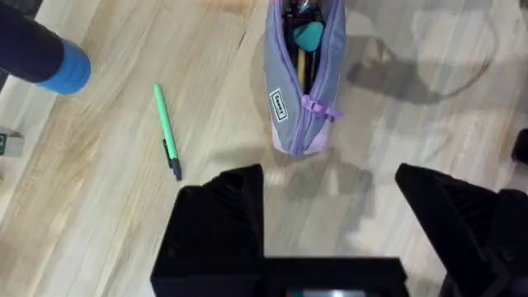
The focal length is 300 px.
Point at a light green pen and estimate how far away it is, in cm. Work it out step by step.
Location: (166, 131)
Edge pixels: (155, 84), (177, 179)
Apparent size = √((177 - 155)² + (179 - 84)²) = 98 px
True size ≈ 14.4 cm
Distance from the camera = focal length · true size / apparent size = 300 · 14.4 / 98 = 44.1 cm
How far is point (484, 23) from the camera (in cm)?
42.9
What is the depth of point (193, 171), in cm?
43.1
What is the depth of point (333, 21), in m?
0.351
